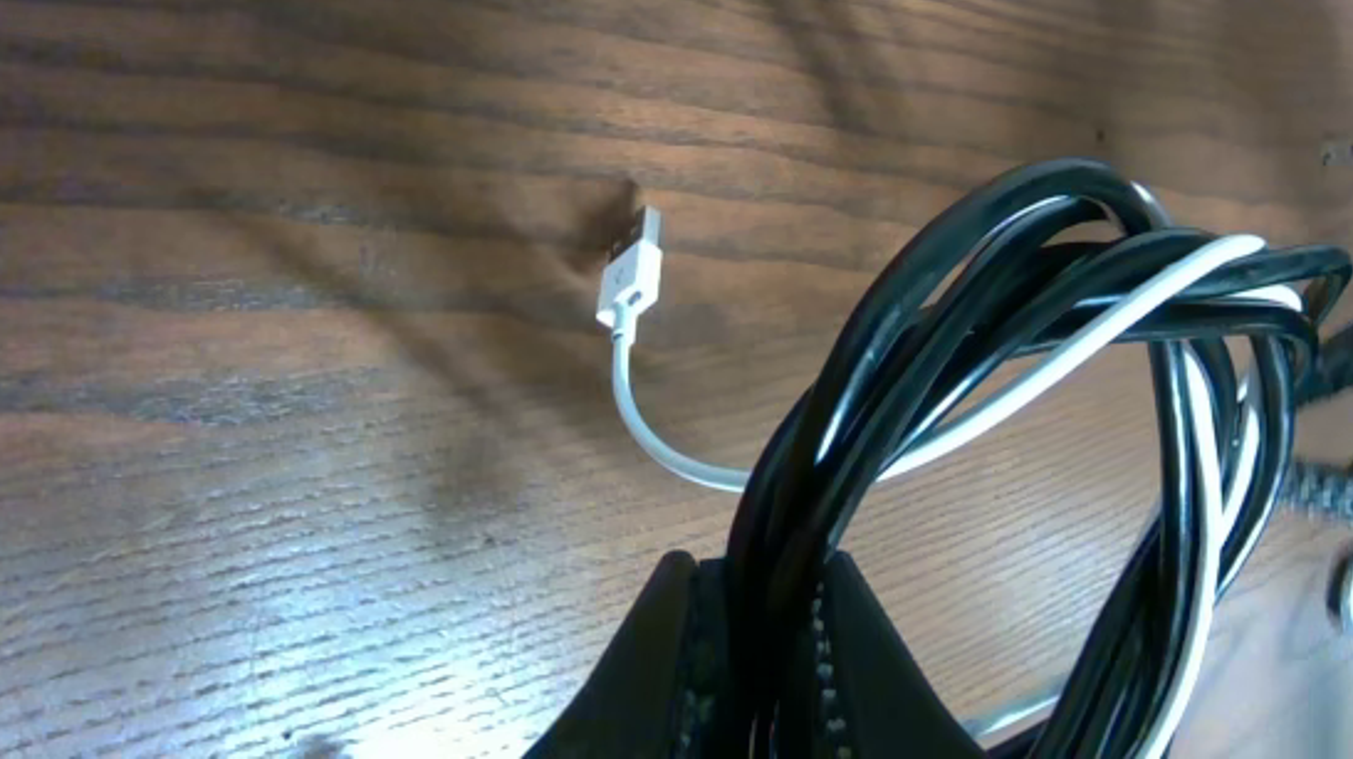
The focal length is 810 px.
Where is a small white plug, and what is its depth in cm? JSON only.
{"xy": [631, 280], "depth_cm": 17.3}
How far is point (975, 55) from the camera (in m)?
0.247
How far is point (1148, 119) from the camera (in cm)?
30.9
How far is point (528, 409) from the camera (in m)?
0.170
